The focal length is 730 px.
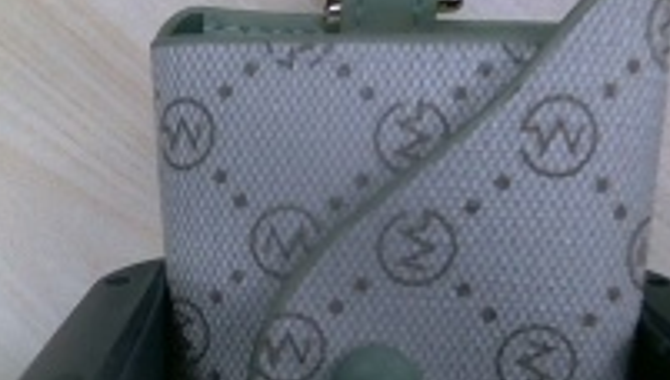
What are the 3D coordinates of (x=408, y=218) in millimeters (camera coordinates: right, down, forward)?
(8, 3, 76)

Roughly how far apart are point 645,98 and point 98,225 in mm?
97

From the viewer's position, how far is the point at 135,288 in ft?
0.28

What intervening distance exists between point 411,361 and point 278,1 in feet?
0.24

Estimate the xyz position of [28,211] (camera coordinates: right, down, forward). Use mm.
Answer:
(-58, 4, 135)

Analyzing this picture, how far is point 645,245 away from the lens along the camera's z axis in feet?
0.26

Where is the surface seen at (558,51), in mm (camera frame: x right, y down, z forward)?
(22, -14, 75)

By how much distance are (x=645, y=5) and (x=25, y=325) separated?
0.391ft

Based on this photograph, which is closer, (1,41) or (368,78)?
(368,78)

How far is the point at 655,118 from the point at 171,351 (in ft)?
0.20

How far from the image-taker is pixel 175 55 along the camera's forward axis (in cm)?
8.0

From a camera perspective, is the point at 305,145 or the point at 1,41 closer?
the point at 305,145

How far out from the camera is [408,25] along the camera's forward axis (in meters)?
0.09

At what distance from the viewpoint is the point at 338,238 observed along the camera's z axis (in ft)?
0.25

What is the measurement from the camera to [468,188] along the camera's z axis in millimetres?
75

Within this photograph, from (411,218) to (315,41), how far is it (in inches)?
0.83

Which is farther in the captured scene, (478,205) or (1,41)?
(1,41)

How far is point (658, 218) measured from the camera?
131 mm

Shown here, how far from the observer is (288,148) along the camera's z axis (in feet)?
0.26

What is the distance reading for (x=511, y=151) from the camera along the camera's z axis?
75 millimetres
